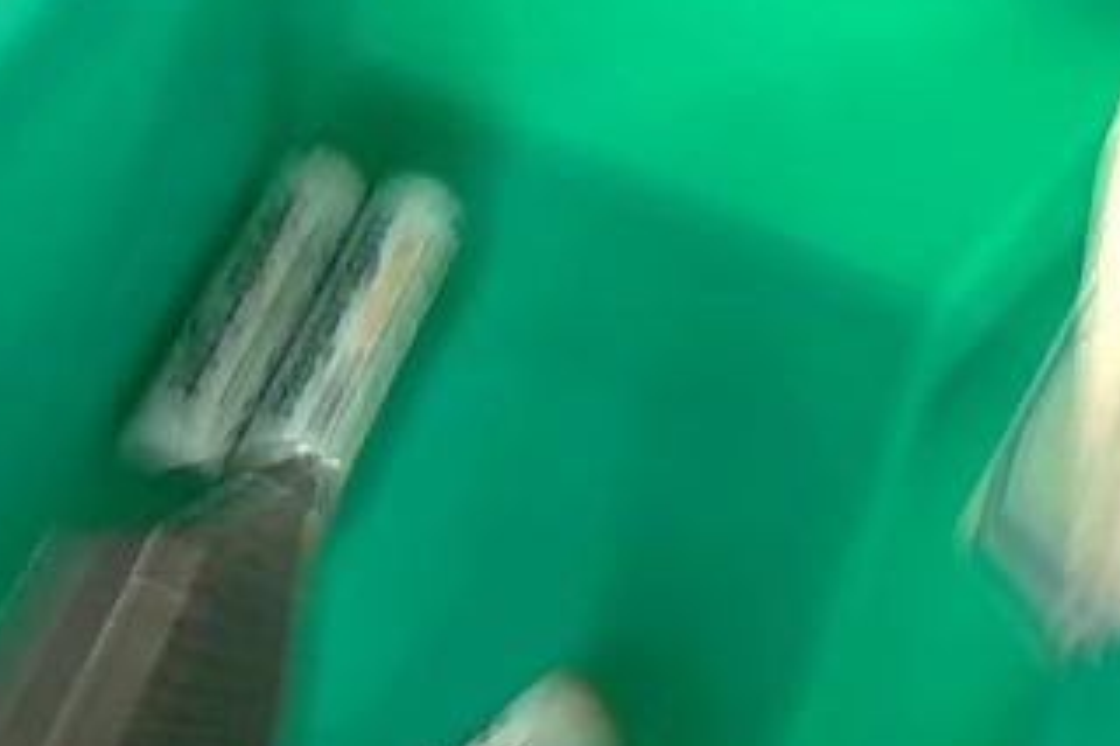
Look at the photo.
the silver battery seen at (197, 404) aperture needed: 13 mm
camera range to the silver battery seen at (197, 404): 173 mm
